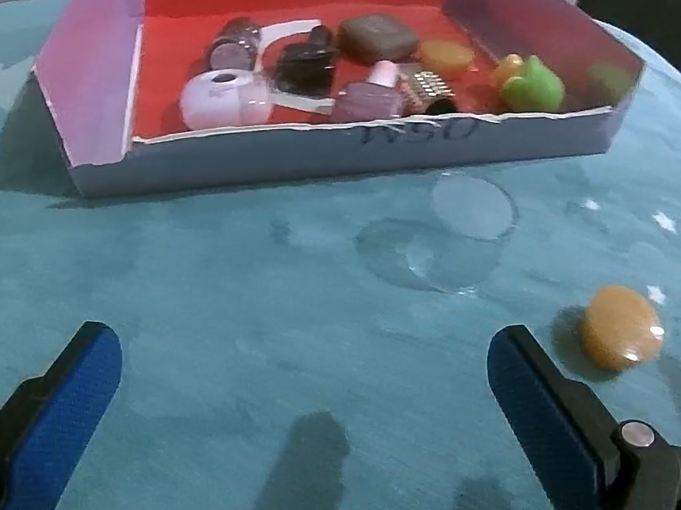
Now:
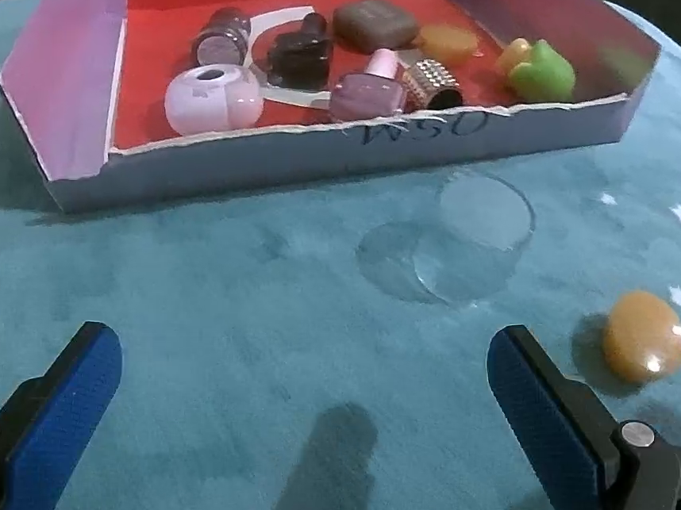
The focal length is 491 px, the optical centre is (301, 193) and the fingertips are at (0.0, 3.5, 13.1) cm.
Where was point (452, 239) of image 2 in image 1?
[443, 233]
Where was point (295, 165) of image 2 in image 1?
[301, 161]
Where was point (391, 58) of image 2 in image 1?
[392, 69]
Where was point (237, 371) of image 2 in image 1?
[244, 345]
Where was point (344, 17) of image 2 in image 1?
[349, 30]
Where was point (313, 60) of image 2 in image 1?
[319, 69]
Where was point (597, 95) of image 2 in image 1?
[582, 107]
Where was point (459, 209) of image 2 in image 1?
[450, 207]
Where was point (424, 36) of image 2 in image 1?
[423, 50]
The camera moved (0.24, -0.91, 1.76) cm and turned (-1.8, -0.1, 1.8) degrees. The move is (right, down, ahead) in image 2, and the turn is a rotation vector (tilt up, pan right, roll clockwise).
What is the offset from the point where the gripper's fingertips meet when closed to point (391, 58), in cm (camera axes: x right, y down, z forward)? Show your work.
Same point in image 1: (392, 69)
Lens distortion: small
Corrected for the turn = (392, 69) rotated by (1.8, 0.1, -1.8) degrees = (389, 50)
Parallax in y = 50 - 58 = -8 px, too small to triangulate
Depth ≈ 27.0 cm
Right of the camera ≈ 5.2 cm
Down from the camera ≈ -7.7 cm
From the fingertips = (right, down, depth) - fingertips = (5.2, -7.7, 27.0) - (0.0, 3.5, 13.1) = (5.2, -11.2, 13.9) cm
Would the fingertips close on that exact spot? no
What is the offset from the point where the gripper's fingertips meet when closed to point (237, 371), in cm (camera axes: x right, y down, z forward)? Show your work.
Same point in image 1: (244, 345)
Lens distortion: too large to triangulate
Depth ≈ 15.0 cm
Right of the camera ≈ -2.0 cm
Down from the camera ≈ 5.7 cm
From the fingertips = (right, down, depth) - fingertips = (-2.0, 5.7, 15.0) - (0.0, 3.5, 13.1) = (-2.0, 2.2, 1.9) cm
Would the fingertips close on that exact spot? no
